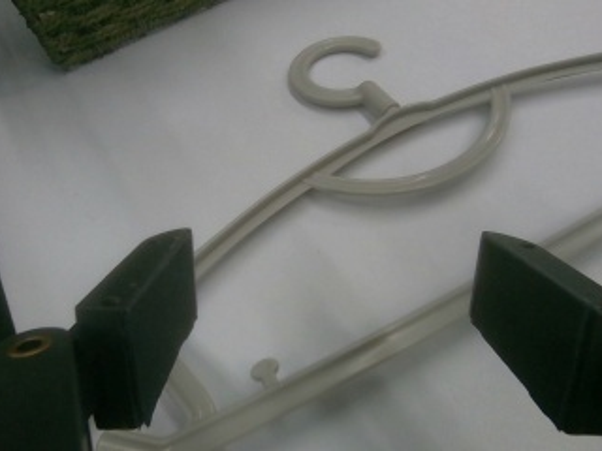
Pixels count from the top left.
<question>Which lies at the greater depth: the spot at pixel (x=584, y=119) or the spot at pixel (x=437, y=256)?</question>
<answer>the spot at pixel (x=584, y=119)</answer>
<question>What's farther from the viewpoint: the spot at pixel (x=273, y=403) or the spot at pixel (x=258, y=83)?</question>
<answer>the spot at pixel (x=258, y=83)</answer>
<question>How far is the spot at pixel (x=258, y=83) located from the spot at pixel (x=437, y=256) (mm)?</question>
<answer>150 millimeters</answer>
